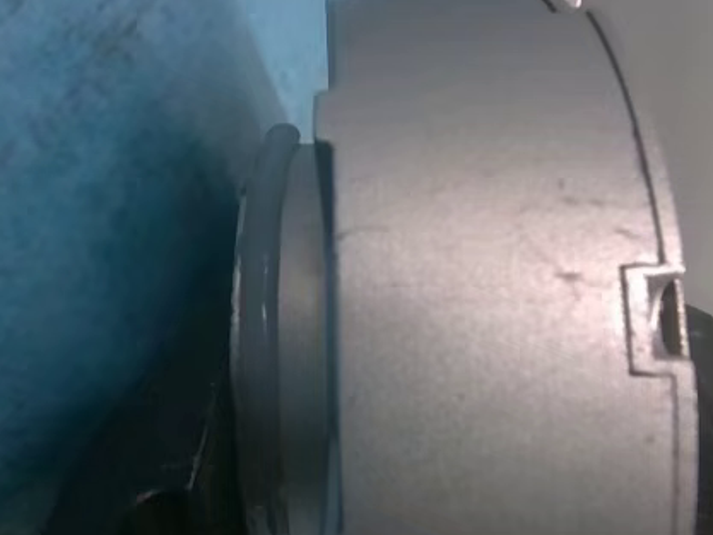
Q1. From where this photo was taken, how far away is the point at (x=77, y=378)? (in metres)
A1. ~0.079 m

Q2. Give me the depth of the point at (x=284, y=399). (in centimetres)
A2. ~7.0 cm

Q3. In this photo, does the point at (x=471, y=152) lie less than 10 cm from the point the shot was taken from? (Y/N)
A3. Y

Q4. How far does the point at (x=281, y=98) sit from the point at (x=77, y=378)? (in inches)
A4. ~3.4 in

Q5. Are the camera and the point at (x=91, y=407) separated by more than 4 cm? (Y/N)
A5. Y

